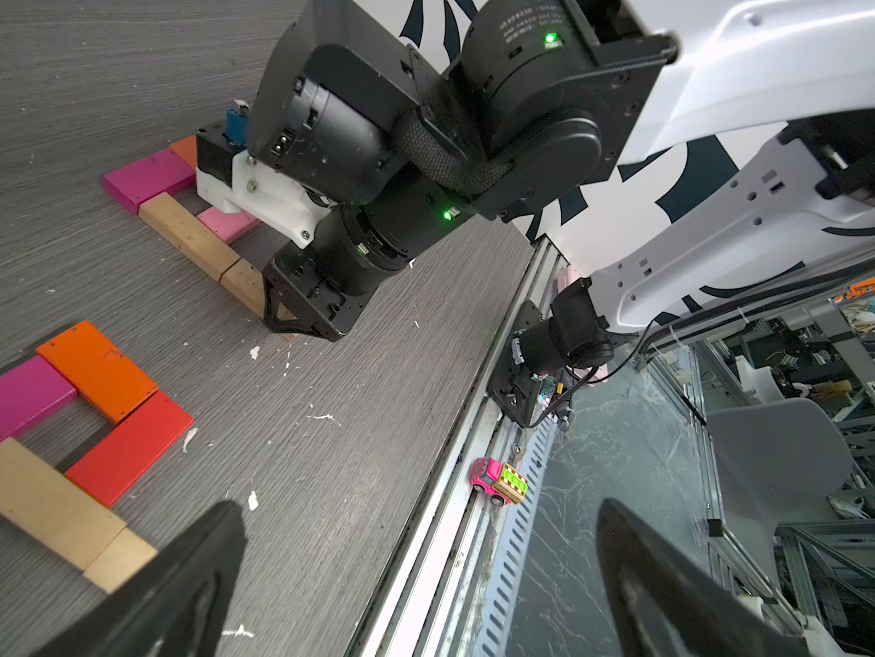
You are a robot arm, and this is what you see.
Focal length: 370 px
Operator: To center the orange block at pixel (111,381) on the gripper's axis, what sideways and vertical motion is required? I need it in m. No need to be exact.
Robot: Shift 0.19 m to the left and 0.05 m down.
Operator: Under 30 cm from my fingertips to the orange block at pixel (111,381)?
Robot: yep
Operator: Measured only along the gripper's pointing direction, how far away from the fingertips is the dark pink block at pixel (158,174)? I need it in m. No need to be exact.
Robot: I'd say 0.26 m.
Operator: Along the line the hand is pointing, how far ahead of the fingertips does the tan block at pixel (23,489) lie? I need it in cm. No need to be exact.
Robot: That'd be 7 cm.
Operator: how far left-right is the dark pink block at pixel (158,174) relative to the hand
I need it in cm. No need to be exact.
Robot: Probably 21 cm to the left.
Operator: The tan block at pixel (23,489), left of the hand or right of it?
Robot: The answer is left.
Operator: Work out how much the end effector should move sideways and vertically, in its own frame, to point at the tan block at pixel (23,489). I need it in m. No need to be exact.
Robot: The sideways and vertical offset from the gripper's axis to the tan block at pixel (23,489) is 0.20 m to the left and 0.07 m down.
